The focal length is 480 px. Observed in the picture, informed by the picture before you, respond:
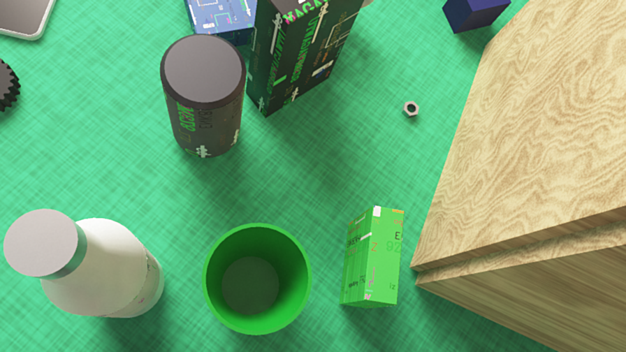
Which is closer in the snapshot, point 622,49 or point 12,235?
point 12,235

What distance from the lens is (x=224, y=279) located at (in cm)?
44.2

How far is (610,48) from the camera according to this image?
30.5cm

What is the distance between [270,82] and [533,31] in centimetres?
24.9

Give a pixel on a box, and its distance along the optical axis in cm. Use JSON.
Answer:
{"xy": [372, 259], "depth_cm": 39.3}

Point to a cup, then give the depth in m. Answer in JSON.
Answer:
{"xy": [256, 279], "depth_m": 0.447}

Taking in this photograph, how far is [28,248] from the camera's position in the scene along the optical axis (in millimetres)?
211

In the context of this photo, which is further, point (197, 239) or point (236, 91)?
point (197, 239)

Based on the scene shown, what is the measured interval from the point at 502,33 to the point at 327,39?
23.6 centimetres

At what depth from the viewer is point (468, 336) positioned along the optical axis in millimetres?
474

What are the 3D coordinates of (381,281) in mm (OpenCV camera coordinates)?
(56, 85, 389)

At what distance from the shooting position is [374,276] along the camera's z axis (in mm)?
389

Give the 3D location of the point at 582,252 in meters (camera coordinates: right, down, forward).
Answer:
(0.145, 0.041, 0.258)

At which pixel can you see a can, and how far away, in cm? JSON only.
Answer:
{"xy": [204, 93], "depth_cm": 36.4}

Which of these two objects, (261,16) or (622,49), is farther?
(261,16)

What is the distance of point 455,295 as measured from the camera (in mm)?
451

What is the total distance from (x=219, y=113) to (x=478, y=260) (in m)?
0.231

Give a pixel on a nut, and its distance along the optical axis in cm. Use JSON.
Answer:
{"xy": [413, 107], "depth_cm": 53.3}

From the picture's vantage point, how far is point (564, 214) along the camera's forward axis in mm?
271

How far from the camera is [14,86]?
446 millimetres

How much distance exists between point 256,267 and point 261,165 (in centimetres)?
10.1
